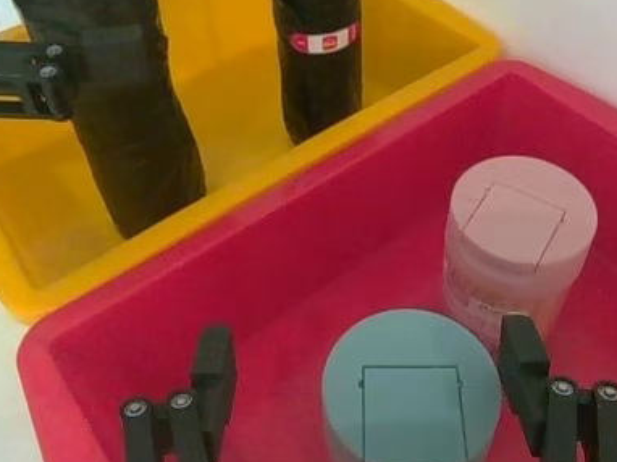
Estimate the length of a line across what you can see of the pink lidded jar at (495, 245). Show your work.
Real size ≈ 4.7 cm
Edges: (447, 221), (572, 284)
Size in pixels = √((572 − 447)² + (284 − 221)²) = 140 px
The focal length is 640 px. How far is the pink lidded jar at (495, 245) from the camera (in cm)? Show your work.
Depth = focal length × real size ÷ size in pixels = 640 × 4.7 ÷ 140 = 21.5 cm
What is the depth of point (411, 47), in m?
0.342
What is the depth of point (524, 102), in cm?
28.9
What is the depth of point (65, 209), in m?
0.338
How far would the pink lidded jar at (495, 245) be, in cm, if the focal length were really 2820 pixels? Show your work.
Depth = focal length × real size ÷ size in pixels = 2820 × 4.7 ÷ 140 = 94.7 cm
